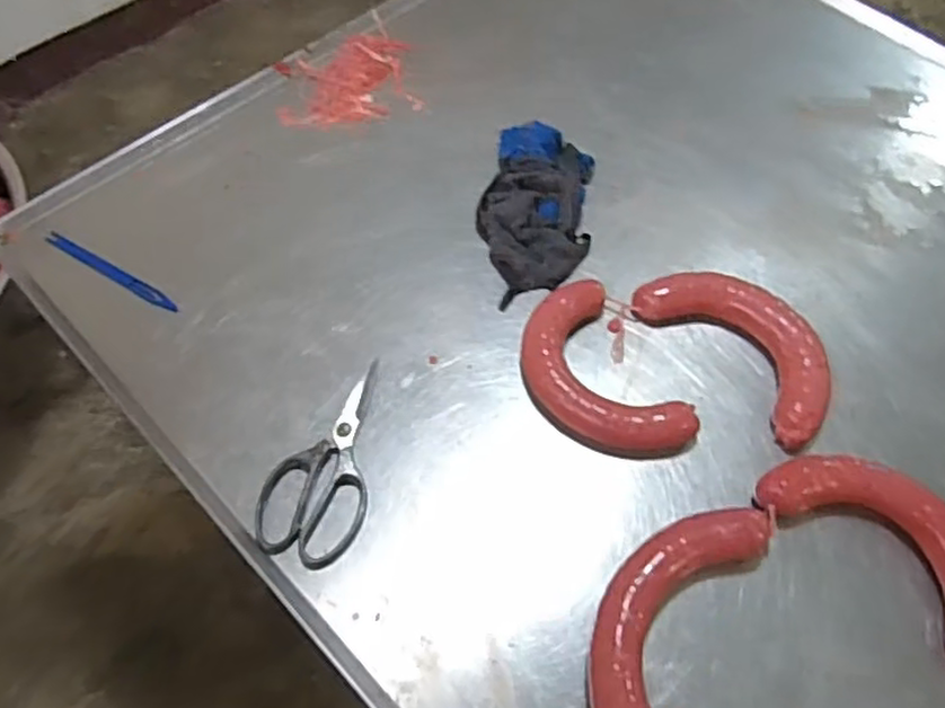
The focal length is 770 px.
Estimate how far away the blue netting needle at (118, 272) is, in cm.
82.3
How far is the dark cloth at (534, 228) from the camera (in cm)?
85.4
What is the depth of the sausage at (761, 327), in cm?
77.5
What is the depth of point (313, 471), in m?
0.706
